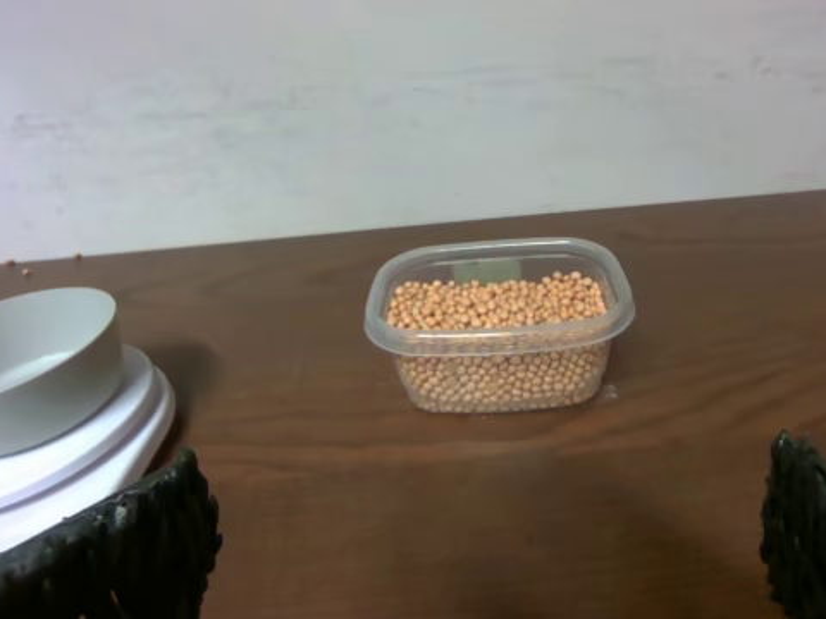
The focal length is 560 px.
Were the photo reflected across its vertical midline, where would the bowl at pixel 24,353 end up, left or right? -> right
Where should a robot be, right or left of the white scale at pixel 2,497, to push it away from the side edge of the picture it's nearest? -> left
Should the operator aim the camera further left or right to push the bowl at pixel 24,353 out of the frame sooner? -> right
